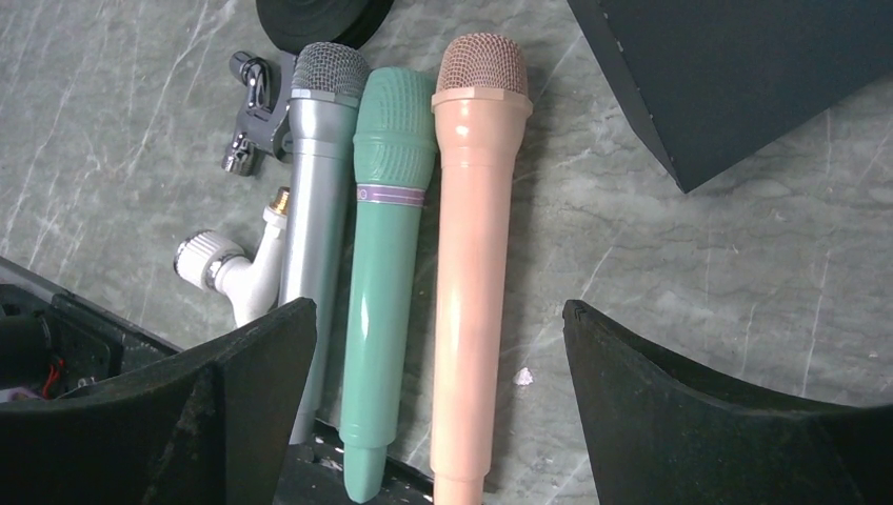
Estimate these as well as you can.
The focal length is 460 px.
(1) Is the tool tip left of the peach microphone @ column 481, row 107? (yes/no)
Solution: Yes.
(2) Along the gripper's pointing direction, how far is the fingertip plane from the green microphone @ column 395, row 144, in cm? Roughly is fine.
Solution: 11 cm.
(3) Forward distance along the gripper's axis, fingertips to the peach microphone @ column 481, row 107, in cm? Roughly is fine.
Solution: 10 cm.
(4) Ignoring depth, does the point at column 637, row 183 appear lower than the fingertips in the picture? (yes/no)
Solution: No.
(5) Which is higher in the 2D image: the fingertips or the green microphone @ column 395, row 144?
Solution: The green microphone @ column 395, row 144.
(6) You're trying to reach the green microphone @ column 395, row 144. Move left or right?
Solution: Left.
